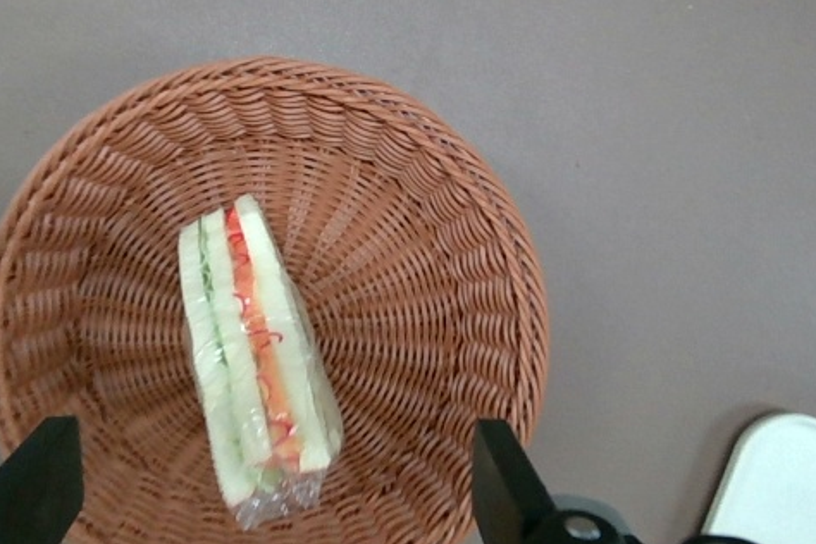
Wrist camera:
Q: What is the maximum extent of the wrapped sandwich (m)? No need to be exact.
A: 0.15
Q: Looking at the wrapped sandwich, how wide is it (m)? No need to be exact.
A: 0.06
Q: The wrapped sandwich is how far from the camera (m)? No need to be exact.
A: 0.28
